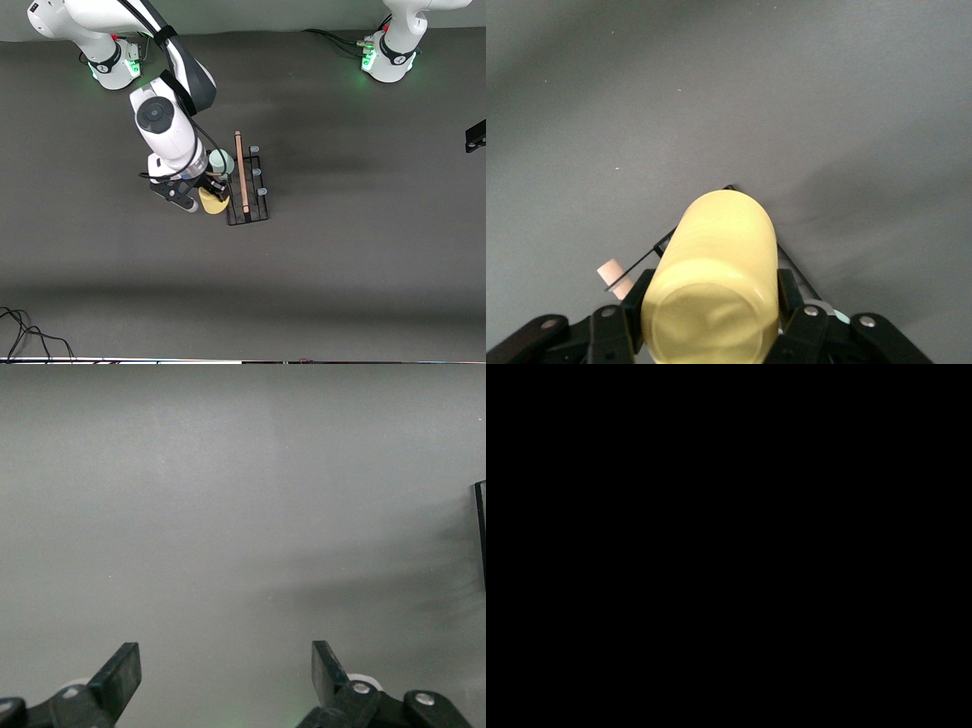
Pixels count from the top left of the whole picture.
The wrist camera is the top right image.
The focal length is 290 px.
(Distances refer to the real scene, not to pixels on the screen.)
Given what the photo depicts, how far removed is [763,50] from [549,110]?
0.952 ft

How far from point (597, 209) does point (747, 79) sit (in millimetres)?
259

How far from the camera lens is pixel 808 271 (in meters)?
0.36

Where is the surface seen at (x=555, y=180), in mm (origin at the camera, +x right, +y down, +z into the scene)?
(-242, -3, 402)

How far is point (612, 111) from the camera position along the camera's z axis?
37.4cm

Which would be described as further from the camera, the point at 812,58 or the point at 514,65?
the point at 514,65

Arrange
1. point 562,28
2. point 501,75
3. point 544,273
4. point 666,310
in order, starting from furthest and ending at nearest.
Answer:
point 544,273, point 501,75, point 562,28, point 666,310

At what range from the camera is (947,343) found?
340 millimetres

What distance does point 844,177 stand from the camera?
0.34 metres

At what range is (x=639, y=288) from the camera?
0.14m

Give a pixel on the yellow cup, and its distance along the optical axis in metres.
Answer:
(714, 288), 0.110 metres

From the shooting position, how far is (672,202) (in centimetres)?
37.6

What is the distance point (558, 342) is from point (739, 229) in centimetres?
8.5

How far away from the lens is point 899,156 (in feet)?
1.06

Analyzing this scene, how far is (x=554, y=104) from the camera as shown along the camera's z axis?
0.39 meters

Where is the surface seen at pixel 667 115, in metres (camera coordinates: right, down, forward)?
(-0.079, -0.084, 0.362)

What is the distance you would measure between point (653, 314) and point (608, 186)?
307 millimetres

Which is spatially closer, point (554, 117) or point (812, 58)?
point (812, 58)
